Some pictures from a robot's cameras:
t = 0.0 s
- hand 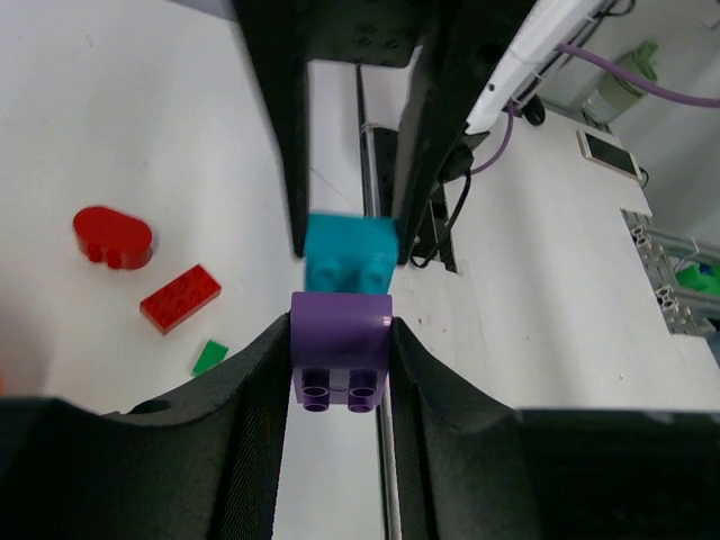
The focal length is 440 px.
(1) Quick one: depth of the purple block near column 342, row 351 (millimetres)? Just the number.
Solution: 134
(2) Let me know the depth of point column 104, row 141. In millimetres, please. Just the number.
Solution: 446
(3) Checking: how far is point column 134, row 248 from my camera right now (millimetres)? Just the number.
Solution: 376
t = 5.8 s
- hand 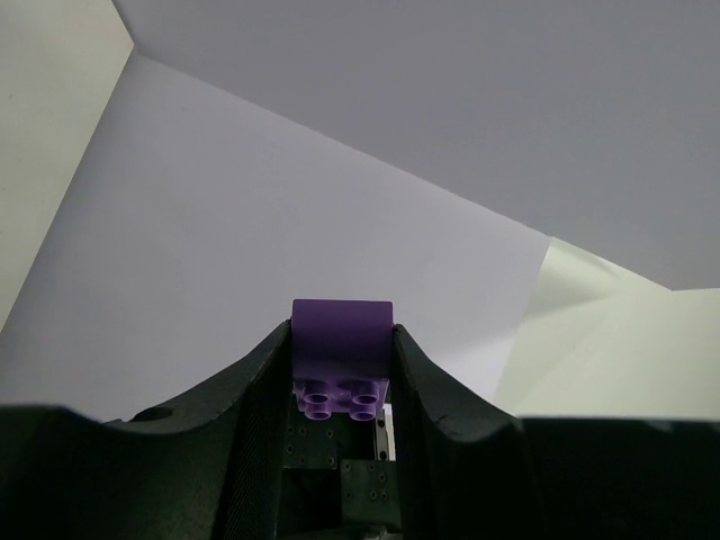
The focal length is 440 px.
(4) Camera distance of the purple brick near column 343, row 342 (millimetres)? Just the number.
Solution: 133
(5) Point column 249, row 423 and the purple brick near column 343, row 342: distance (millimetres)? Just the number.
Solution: 51
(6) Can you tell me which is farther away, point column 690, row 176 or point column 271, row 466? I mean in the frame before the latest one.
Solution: point column 690, row 176
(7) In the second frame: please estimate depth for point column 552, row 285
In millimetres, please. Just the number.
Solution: 1148
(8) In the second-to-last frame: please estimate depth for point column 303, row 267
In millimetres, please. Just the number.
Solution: 472
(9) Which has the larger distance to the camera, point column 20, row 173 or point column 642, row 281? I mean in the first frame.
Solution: point column 642, row 281
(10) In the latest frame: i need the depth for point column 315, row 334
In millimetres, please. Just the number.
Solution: 134
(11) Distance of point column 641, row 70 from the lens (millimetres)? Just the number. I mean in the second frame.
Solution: 416
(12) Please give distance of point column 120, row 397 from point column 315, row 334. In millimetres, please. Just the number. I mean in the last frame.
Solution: 754
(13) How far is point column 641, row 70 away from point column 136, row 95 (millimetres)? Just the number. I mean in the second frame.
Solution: 750
